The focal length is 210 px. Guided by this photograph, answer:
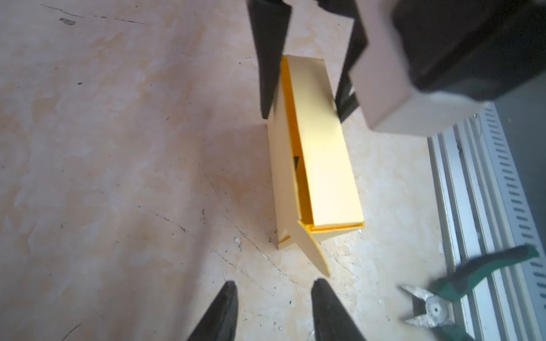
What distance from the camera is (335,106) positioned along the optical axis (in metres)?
0.18

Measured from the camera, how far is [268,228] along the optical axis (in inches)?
9.18

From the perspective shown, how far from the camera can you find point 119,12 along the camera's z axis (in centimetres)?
33.3

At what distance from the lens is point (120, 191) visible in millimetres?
230

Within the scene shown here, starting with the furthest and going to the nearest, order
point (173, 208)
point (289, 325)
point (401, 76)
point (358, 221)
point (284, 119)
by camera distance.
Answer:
point (173, 208) → point (289, 325) → point (284, 119) → point (358, 221) → point (401, 76)

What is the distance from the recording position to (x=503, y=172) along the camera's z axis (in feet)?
0.99

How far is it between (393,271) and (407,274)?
0.02 metres

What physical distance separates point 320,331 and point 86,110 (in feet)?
1.09

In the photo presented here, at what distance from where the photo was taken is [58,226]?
0.21 meters

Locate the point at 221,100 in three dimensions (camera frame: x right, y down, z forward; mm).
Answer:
(-71, -91, 292)

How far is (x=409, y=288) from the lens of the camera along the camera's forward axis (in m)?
0.22

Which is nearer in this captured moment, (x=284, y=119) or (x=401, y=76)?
(x=401, y=76)

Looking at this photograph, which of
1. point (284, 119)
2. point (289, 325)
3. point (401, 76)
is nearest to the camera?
point (401, 76)

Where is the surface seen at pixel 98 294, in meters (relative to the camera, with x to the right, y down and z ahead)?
(-0.159, 0.106, 0.193)

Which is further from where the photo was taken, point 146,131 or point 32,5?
point 32,5

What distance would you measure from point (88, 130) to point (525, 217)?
0.57 m

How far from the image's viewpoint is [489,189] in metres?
0.29

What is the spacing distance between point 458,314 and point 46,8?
0.66m

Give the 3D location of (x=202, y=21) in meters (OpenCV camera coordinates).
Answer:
(-0.116, -0.230, 0.349)

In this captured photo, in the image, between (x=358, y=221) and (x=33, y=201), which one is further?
(x=33, y=201)

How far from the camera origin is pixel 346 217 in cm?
13.7

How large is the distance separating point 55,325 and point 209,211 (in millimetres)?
151

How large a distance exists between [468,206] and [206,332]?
1.156 ft
